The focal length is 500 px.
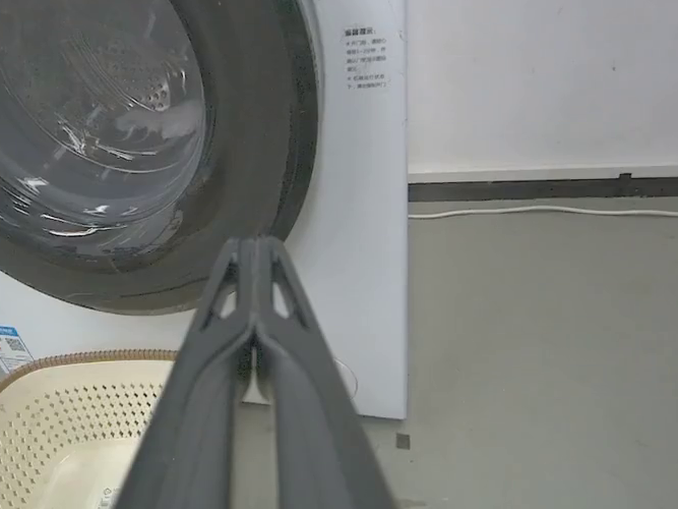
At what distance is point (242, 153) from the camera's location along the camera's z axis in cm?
38.4

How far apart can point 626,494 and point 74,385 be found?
64.7cm

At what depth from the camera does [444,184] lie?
3.436 feet

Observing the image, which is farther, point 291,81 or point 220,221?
point 220,221

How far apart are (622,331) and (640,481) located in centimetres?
23.0

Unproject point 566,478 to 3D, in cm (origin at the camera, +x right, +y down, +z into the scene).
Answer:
(24.9, 24.9, 62.1)

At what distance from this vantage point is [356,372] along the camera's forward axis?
60.2cm

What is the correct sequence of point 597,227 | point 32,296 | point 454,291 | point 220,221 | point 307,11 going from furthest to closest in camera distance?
1. point 597,227
2. point 454,291
3. point 32,296
4. point 220,221
5. point 307,11

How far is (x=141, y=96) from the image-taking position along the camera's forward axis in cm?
44.4

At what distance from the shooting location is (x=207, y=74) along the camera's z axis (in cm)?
36.1

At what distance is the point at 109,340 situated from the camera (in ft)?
2.06

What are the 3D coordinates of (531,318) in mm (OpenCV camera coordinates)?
(281, 93, 818)

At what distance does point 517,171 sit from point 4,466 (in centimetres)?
97.0

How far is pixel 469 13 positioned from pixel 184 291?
68.4 cm

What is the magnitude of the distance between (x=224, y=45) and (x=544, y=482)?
22.75 inches

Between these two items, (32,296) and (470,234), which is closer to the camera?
(32,296)

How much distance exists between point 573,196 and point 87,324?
0.90 metres

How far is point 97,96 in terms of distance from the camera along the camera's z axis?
1.476 feet

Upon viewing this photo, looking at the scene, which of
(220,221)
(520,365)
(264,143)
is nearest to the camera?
(264,143)

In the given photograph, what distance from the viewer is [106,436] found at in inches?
25.21

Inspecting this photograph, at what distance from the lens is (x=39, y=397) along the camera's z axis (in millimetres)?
587

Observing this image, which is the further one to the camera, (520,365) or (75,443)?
(520,365)

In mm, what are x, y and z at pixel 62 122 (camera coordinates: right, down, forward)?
(-289, -138, 473)
